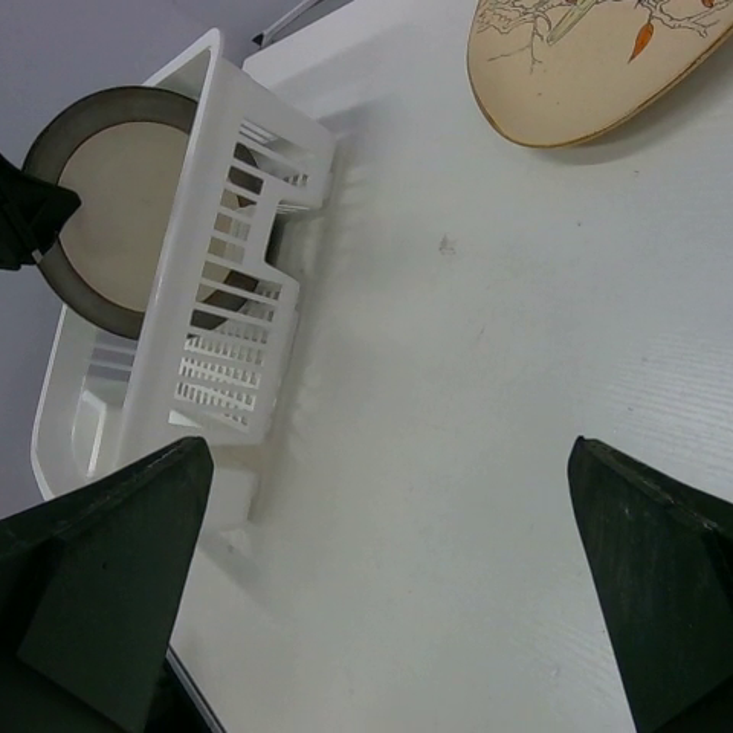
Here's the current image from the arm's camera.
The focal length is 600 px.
Measured against the claw, the tan plate at (562, 69) lies right.
The left/right gap between the gripper fingers and the dish rack at (202, 370) measures 6.1 inches left.
Along the tool axis, the dish rack at (202, 370) sits beyond the tool tip by 9.6 inches.
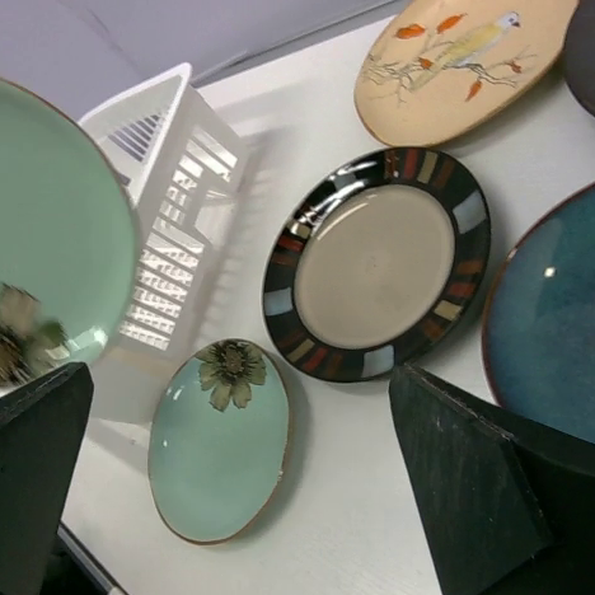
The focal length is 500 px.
Measured against the claw, the blue plate at (565, 333) lies right.
The left/right gap between the gripper fingers and the flowered teal plate at (220, 431) measures 0.7 inches left.
Along the tool axis, the flowered teal plate at (220, 431) sits beyond the tool tip by 6.0 inches.
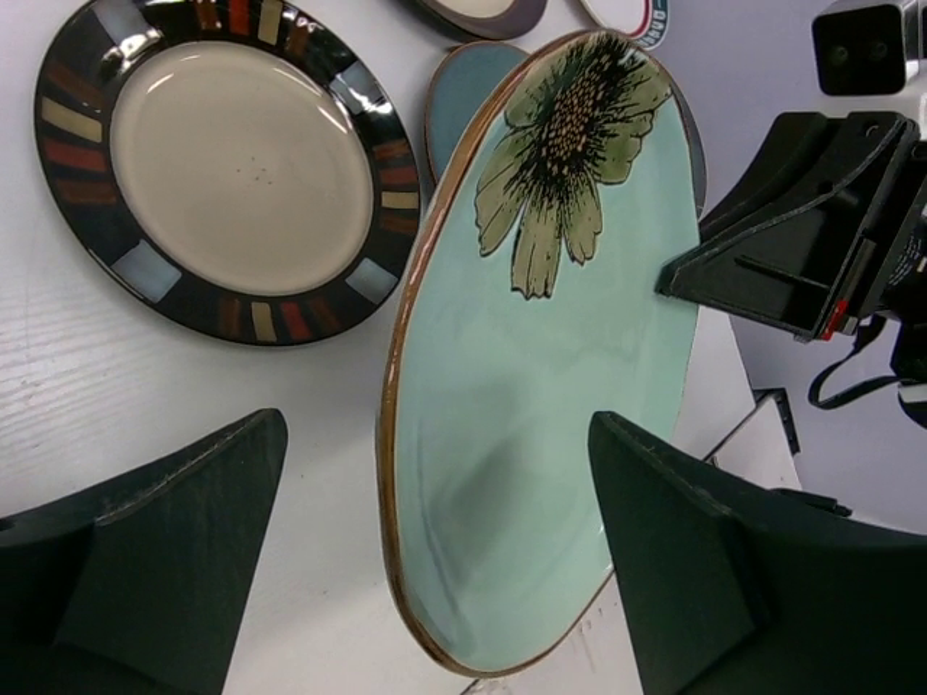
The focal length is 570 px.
Measured against the claw, the light teal plate at (516, 571) lies right.
